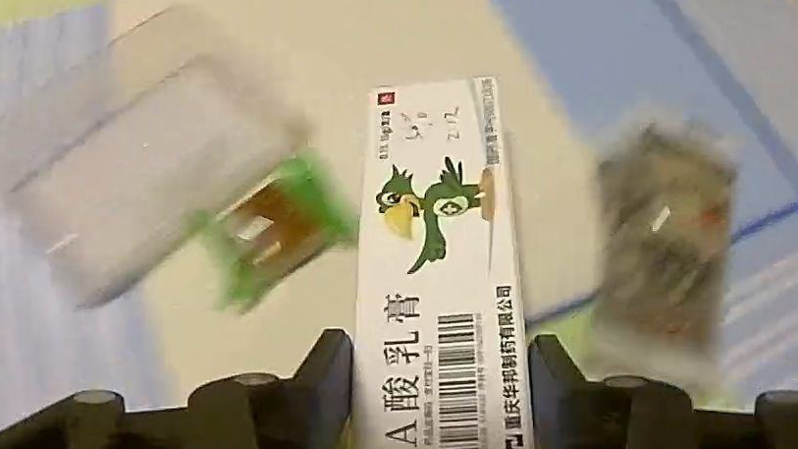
Based on this photo, what's the distance between the long white box @ (439,296) and the small green packet @ (277,237)?
A. 15.7 centimeters
B. 10.1 centimeters
C. 6.5 centimeters
D. 24.3 centimeters
-> C. 6.5 centimeters
For my lab report, what is the width of the small green packet @ (277,237)?
A. 0.5 centimeters
B. 2.5 centimeters
C. 1.4 centimeters
D. 0.8 centimeters
-> B. 2.5 centimeters
In the real world, how long is the grey packet @ (669,227)?
A. 6.8 centimeters
B. 4.0 centimeters
C. 2.4 centimeters
D. 1.4 centimeters
-> A. 6.8 centimeters
Length of the small green packet @ (277,237)?
A. 4.0 centimeters
B. 8.3 centimeters
-> A. 4.0 centimeters
